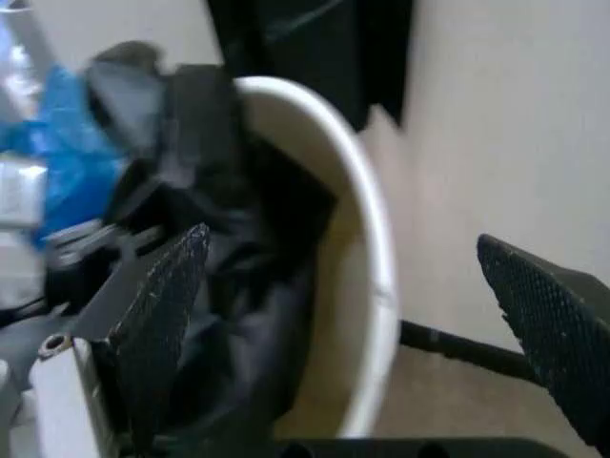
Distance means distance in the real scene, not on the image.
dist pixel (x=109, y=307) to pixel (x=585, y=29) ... 439 millimetres
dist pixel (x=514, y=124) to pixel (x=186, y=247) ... 422 millimetres
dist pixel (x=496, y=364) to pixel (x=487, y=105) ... 404 millimetres
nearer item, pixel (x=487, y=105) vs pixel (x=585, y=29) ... pixel (x=585, y=29)
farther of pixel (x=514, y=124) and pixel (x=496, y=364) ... pixel (x=496, y=364)
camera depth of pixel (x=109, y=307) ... 75 millimetres
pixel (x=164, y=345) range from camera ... 87 millimetres
